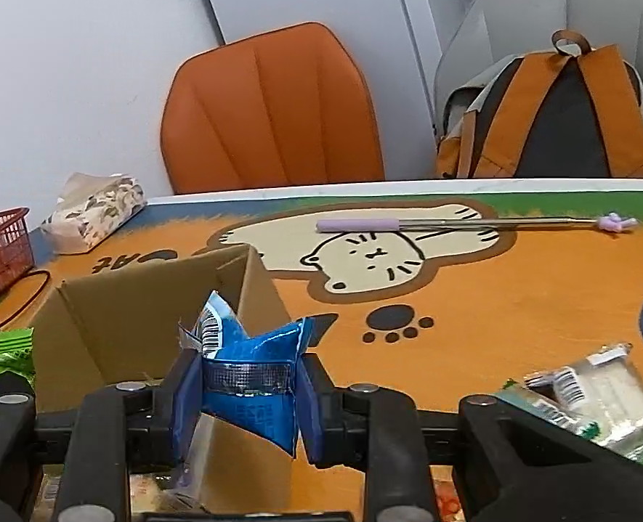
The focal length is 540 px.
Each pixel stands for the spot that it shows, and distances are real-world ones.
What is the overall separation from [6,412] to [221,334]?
73 millimetres

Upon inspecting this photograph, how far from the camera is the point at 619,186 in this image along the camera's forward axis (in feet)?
1.565

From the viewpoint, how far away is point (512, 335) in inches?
14.00

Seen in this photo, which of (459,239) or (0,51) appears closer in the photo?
(459,239)

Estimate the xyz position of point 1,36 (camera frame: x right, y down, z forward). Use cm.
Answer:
(-57.3, -41.0, 80.3)

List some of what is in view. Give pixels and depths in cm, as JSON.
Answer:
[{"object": "worktop", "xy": [487, 306], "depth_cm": 39.0}, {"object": "blue packet", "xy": [254, 372], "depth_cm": 13.6}]

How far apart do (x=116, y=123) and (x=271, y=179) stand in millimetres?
368

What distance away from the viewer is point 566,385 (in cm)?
26.9

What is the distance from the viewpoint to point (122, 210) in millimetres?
739

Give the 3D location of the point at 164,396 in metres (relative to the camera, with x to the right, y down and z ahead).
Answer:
(-0.031, 0.028, 0.105)

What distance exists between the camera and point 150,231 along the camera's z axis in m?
0.697

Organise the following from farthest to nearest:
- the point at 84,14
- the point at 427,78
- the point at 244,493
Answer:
the point at 427,78 → the point at 84,14 → the point at 244,493

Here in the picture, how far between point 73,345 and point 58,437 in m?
0.317

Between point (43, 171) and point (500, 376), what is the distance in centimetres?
89.4

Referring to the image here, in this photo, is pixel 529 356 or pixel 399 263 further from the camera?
pixel 399 263

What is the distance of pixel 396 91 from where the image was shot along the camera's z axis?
3.830ft

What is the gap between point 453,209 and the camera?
531mm

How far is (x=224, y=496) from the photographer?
0.215 metres
